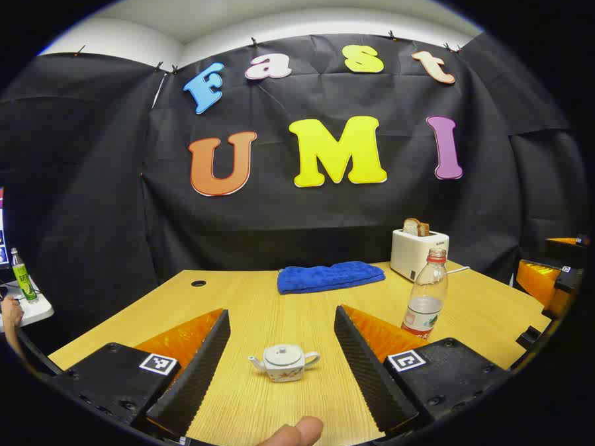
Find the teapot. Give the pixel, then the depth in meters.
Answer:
[284, 363], 0.209 meters

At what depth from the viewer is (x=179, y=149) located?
790mm

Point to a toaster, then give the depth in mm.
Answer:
(419, 252), 519 mm

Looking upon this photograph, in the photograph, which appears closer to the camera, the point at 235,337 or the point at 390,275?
the point at 235,337

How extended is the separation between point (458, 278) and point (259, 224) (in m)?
0.718

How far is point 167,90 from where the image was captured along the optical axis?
79.8 cm

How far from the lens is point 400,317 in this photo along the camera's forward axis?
1.270 feet

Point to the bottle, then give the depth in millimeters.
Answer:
(427, 294), 250 millimeters

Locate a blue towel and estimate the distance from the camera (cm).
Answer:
(330, 276), 61.6 cm

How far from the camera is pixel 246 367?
0.866ft

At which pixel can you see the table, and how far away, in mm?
(259, 300), 534 mm

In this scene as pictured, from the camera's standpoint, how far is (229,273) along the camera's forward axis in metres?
0.748

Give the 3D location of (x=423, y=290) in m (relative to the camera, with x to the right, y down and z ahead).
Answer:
(0.185, 0.109, 0.256)

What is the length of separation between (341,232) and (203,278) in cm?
52.8

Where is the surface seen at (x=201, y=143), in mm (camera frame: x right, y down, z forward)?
(-410, -396, 791)

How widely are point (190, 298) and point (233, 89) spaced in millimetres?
1015

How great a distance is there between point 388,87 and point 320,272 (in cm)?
91.2

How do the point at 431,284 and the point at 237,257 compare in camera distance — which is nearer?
the point at 431,284

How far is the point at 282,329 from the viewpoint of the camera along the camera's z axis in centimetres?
39.0

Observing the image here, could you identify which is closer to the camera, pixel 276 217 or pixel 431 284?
pixel 431 284

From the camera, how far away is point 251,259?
2.536 ft

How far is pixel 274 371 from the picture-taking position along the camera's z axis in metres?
0.208
